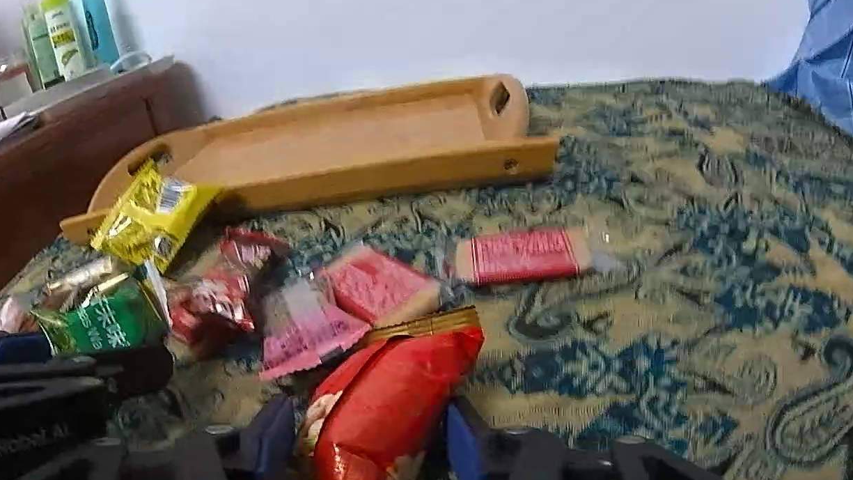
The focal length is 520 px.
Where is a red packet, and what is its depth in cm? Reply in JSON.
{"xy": [543, 253], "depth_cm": 23.0}
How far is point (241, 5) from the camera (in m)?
0.68
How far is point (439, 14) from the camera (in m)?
0.64
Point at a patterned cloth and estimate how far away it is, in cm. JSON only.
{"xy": [760, 337], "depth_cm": 16.5}
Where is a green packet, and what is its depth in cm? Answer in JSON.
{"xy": [118, 315], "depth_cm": 17.9}
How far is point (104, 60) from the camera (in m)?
0.70
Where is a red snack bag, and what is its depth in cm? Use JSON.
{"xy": [369, 422], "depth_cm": 12.2}
